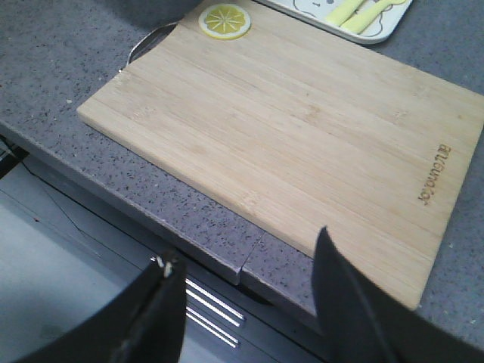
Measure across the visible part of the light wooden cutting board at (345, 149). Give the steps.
Real size ≈ 32.0 cm
Endpoints: (153, 50), (453, 205)
Apparent size = √((453 - 153)² + (205 - 50)²) = 338 px
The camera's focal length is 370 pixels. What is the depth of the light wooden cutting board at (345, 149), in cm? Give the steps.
Distance from the camera = focal length · real size / apparent size = 370 · 32.0 / 338 = 35.0 cm
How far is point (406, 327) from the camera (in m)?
0.07
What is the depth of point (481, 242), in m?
0.31
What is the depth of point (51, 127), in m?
0.36
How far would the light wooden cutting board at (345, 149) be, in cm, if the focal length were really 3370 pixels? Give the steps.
Distance from the camera = focal length · real size / apparent size = 3370 · 32.0 / 338 = 319.1 cm
